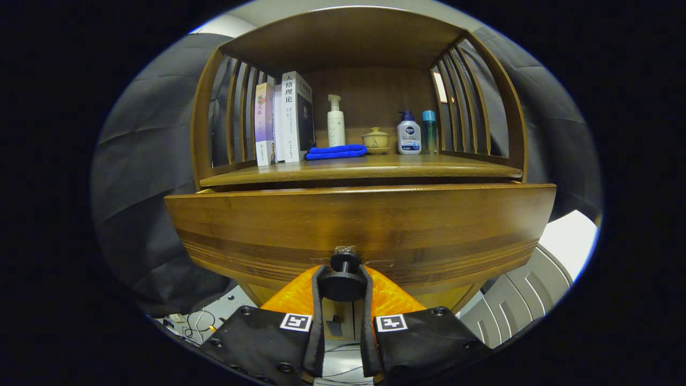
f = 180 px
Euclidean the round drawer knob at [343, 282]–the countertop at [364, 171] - 13.7cm
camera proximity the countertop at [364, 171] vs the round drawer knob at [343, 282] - the round drawer knob
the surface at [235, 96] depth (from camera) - 29.3cm
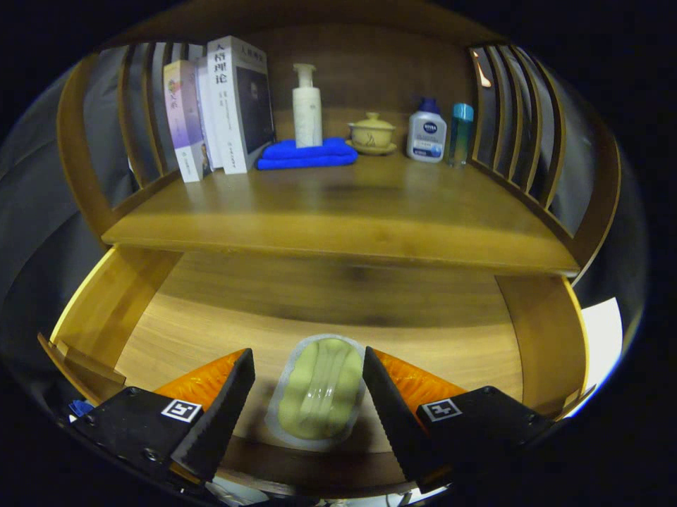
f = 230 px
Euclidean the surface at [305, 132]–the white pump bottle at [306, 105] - 5.1cm
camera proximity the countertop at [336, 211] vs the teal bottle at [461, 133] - the countertop
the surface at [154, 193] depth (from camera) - 24.6cm
